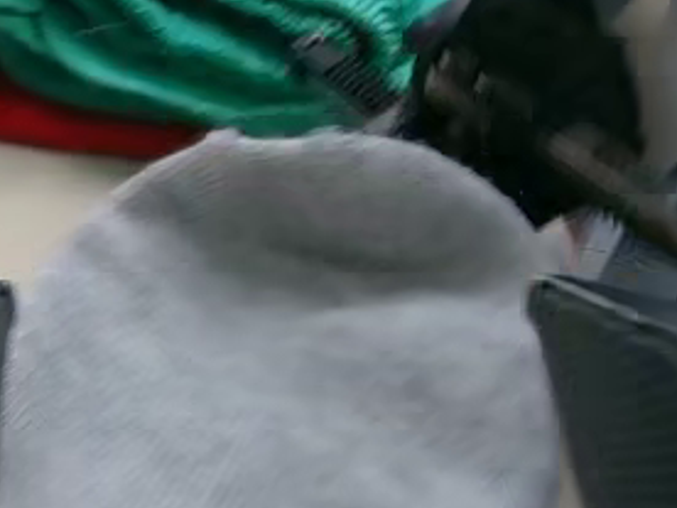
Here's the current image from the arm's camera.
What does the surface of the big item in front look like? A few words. Soft, fuzzy and plain
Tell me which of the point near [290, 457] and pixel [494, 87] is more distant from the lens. Pixel [494, 87].
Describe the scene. A large, light grey piece of soft fabric with a rounded top fills the foreground, between dark gripper fingers at the left and right edges. Behind it are crumpled green fabric, something red and a blurry black object. A pale surface shows at the left, and the whole picture is rather blurry.
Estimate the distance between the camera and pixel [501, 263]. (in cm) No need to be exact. 14 centimeters.
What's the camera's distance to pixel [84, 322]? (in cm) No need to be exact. 12 centimeters.
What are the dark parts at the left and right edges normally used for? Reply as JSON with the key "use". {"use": "gripping and holding objects"}
